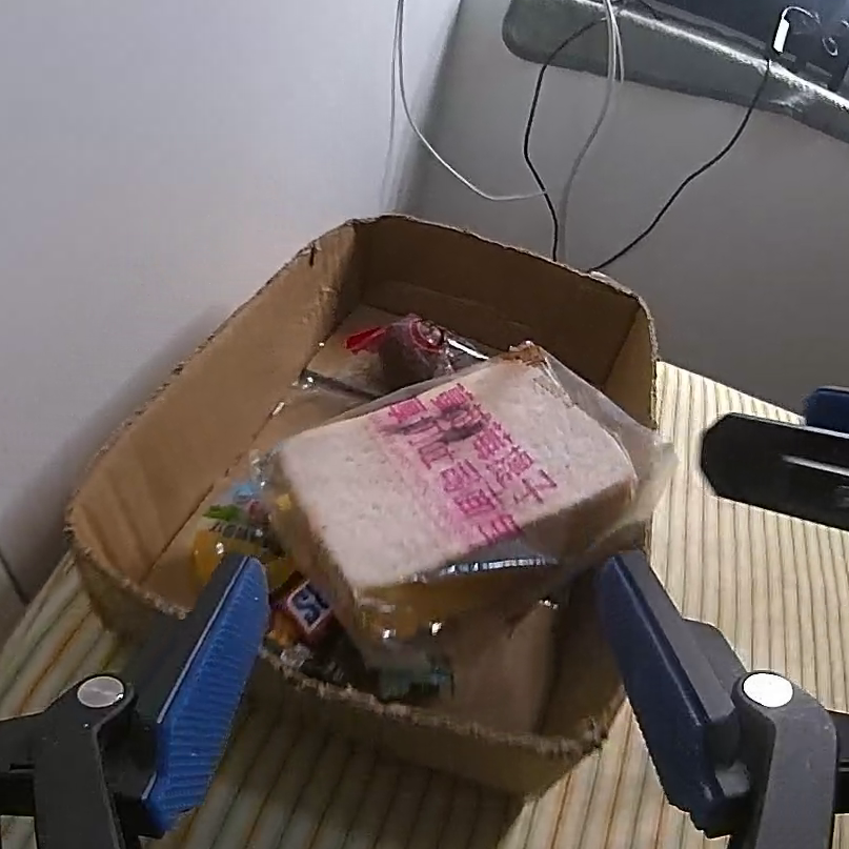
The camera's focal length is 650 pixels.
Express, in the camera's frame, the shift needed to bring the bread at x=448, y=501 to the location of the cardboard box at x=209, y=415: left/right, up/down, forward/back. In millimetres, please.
92 mm to the left, then 24 mm up, then 52 mm forward

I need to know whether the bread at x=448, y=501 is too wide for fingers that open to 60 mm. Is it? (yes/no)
Yes

